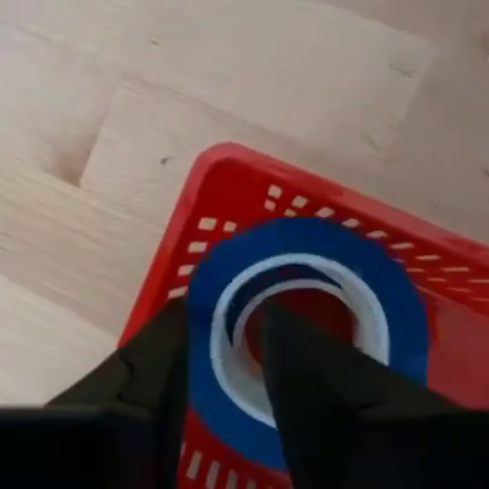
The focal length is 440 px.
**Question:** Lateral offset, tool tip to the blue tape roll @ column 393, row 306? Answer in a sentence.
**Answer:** Taken left-right from the claw, the blue tape roll @ column 393, row 306 is located 4 cm right.

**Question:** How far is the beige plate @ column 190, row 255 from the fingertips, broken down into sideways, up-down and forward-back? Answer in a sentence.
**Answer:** No beige plate in view, so I can't say.

